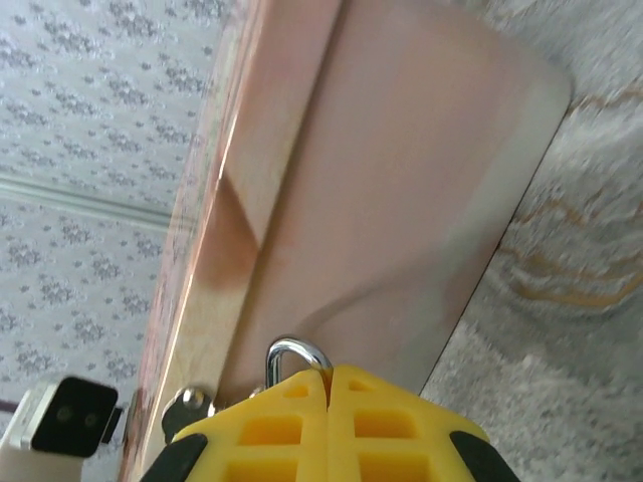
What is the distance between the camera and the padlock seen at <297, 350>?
9.8 cm
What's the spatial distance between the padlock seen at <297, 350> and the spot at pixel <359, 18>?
7.7 cm
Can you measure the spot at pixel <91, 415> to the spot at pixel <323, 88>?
25.2 cm
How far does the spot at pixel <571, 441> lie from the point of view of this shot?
8.9 cm
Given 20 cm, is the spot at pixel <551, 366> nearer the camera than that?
yep
